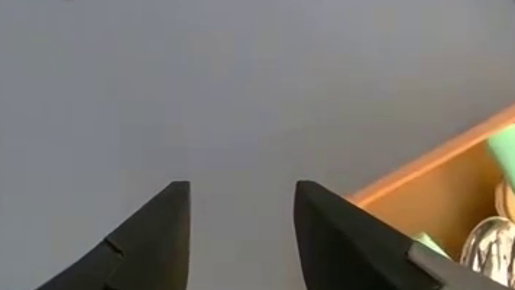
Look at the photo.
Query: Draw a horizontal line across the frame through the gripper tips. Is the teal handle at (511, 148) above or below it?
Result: above
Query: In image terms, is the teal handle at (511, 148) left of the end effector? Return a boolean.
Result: false
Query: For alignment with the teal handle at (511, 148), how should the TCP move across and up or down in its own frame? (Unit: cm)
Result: 14.9 right, 4.0 down
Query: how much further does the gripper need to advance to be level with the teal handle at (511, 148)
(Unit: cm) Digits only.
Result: 13.1
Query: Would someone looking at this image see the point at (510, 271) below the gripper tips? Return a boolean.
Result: true
